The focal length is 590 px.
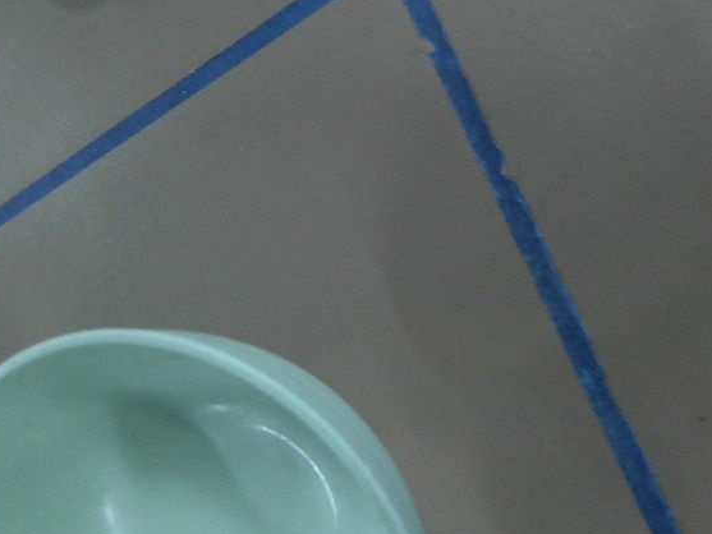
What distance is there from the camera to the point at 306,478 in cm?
19.6

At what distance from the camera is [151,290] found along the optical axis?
29.3cm

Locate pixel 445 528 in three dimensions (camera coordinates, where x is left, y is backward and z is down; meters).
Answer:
(-0.036, -0.240, 0.106)

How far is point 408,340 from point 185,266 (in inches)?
4.51

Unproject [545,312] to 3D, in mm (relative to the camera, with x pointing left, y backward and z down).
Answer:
(-72, -222, 17)

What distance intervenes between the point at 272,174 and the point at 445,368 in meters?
0.11

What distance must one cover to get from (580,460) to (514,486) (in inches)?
1.09

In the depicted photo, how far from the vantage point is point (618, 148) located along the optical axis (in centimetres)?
20.9

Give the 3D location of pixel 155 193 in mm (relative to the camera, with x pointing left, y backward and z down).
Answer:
(97, -289, -36)

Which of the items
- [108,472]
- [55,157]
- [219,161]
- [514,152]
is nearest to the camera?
[108,472]

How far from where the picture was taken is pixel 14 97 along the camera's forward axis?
32.3 centimetres

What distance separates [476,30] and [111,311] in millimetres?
218

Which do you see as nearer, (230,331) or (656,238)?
(656,238)

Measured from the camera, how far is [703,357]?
20.2cm

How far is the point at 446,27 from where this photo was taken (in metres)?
0.23

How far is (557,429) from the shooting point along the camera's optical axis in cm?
22.1

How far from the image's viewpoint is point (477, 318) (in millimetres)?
232

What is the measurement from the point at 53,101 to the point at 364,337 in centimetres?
20.9

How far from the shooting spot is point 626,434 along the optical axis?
0.696ft

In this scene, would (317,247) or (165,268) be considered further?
(165,268)

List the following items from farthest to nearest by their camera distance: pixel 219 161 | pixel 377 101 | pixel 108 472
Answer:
1. pixel 219 161
2. pixel 377 101
3. pixel 108 472

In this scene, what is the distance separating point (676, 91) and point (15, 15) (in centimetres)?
32.5

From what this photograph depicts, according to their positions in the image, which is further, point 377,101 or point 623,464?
point 377,101
